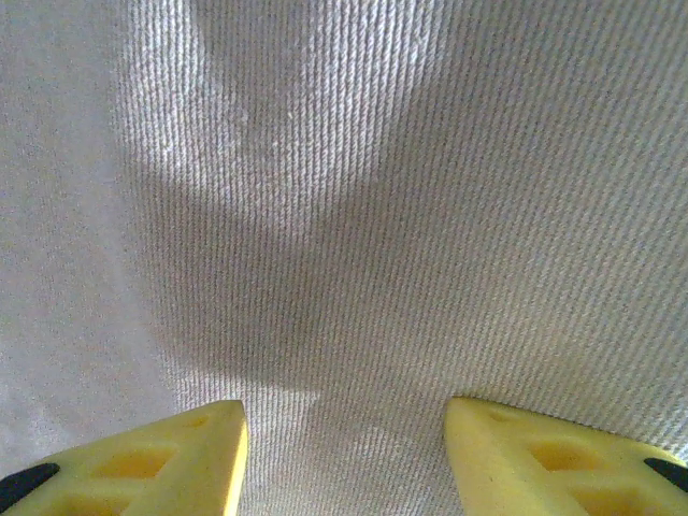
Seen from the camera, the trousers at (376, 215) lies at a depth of 0.08 m.
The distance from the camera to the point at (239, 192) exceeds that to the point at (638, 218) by 0.02 m.
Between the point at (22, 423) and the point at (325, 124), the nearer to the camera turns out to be the point at (325, 124).
